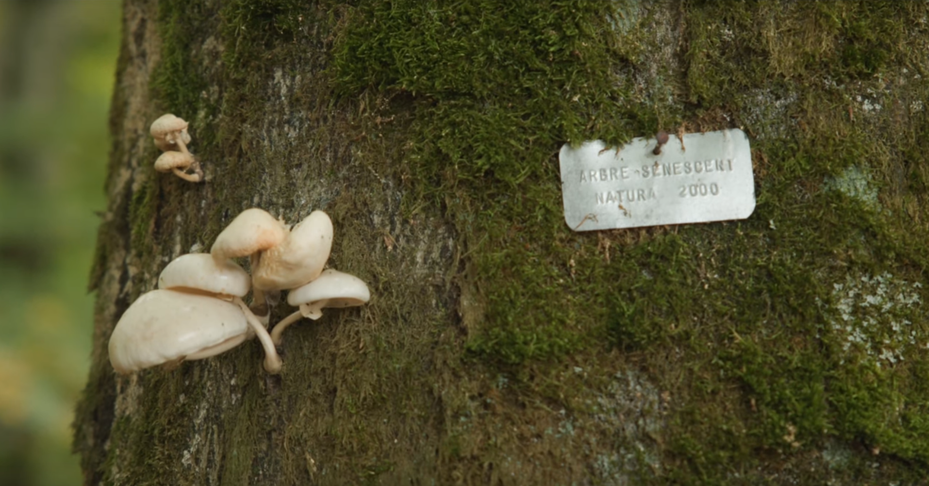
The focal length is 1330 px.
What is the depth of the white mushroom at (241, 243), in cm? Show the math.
Endpoints: (263, 210), (263, 325)
Real size ~ 5.3 cm
Size in pixels = 325 - 210 = 115 px
Distance = focal length * real size / size in pixels = 1330 * 5.3 / 115 = 61.3 cm
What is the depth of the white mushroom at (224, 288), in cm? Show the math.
Endpoints: (162, 271), (282, 364)
Real size ~ 7.1 cm
Size in pixels = sqrt((282 - 162)**2 + (364 - 271)**2) = 152 px
Distance = focal length * real size / size in pixels = 1330 * 7.1 / 152 = 62.1 cm
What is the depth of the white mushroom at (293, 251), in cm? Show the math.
Endpoints: (253, 287), (332, 224)
Real size ~ 4.7 cm
Size in pixels = sqrt((332 - 253)**2 + (287 - 224)**2) = 101 px
Distance = focal length * real size / size in pixels = 1330 * 4.7 / 101 = 61.9 cm
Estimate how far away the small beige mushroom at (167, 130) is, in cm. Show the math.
Endpoints: (149, 132), (188, 132)
Real size ~ 2.0 cm
Size in pixels = 188 - 149 = 39 px
Distance = focal length * real size / size in pixels = 1330 * 2.0 / 39 = 68.2 cm
